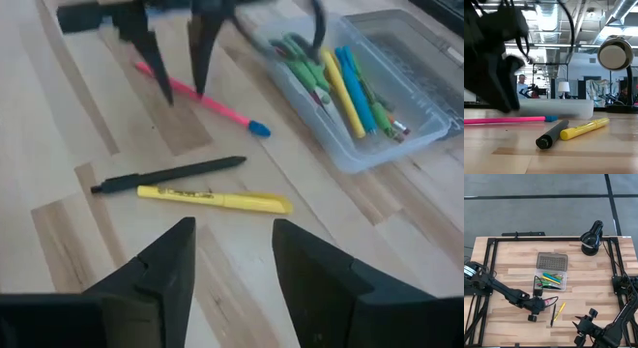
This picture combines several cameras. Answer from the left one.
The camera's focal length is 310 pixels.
The table at <13, 145> is at a depth of 27.0 centimeters.
Pixel <113, 204> is at a depth of 26.0 centimeters.
Pixel <259, 75> is at a depth of 39.1 centimeters.
Pixel <321, 184> is at a depth of 31.8 centimeters.
Pixel <420, 143> is at a depth of 32.9 centimeters.
Pixel <280, 72> is at a depth of 35.5 centimeters.
Pixel <428, 29> sits 47.2 centimeters from the camera.
The distance of the table at <13, 145> from pixel <280, 72> is about 28.1 centimeters.
